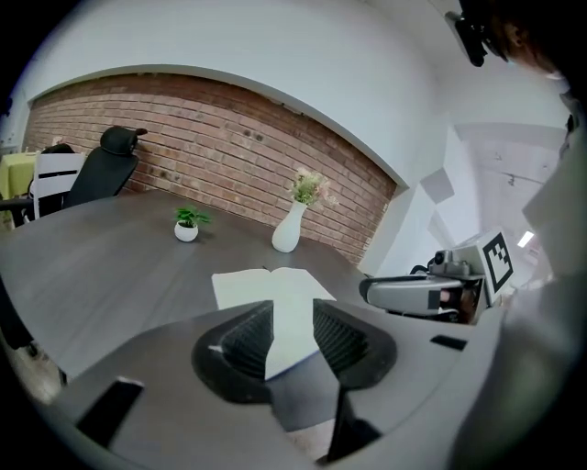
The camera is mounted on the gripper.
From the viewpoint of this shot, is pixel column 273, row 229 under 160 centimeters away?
yes
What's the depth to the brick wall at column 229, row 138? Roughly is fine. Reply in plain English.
The z-distance from the camera to the brick wall at column 229, row 138 is 62 centimeters.
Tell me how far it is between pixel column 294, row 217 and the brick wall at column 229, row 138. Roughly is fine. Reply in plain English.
Measured in 3D, the distance from pixel column 294, row 217 to the brick wall at column 229, row 138 is 58 centimeters.
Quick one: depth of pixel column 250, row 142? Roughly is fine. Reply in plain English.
The camera sees pixel column 250, row 142 at a depth of 65 centimeters.
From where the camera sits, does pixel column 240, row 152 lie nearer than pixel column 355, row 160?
yes
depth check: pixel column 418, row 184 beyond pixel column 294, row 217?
yes
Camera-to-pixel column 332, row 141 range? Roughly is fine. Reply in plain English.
The photo places pixel column 332, row 141 at a depth of 75 centimeters.
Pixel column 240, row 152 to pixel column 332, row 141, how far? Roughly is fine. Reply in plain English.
The estimated distance from pixel column 332, row 141 to pixel column 240, row 152 is 55 centimeters.
